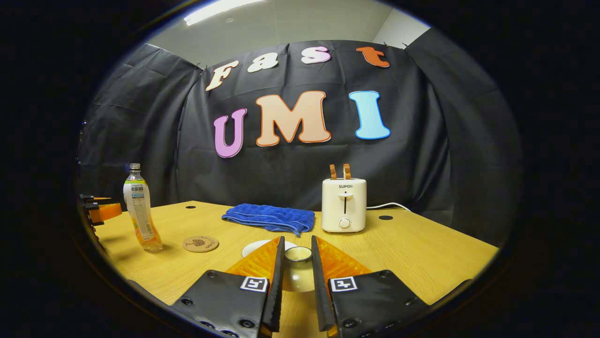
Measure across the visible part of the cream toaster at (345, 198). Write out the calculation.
Physical size ≈ 12.7 cm
Endpoints: (321, 198), (366, 199)
Size in the image = √((366 - 321)² + (199 - 198)²) = 45 px
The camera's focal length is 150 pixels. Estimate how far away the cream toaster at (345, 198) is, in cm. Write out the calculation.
Distance from the camera = focal length · physical size / size in the image = 150 · 12.7 / 45 = 42.3 cm
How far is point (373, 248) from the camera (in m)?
0.281
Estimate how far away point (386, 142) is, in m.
0.617
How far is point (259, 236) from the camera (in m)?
0.382
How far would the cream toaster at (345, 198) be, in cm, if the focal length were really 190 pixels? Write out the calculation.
Distance from the camera = focal length · physical size / size in the image = 190 · 12.7 / 45 = 53.6 cm
